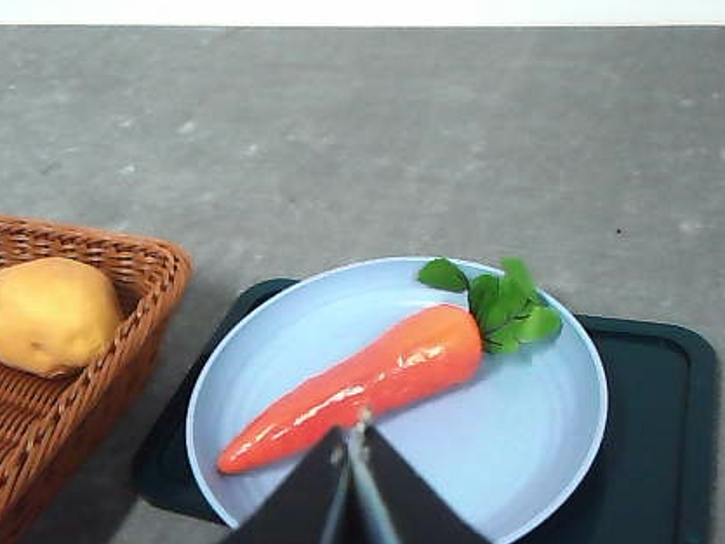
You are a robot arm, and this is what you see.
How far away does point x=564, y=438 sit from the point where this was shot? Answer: About 354 mm
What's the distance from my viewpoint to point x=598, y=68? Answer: About 635 mm
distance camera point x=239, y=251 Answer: About 522 mm
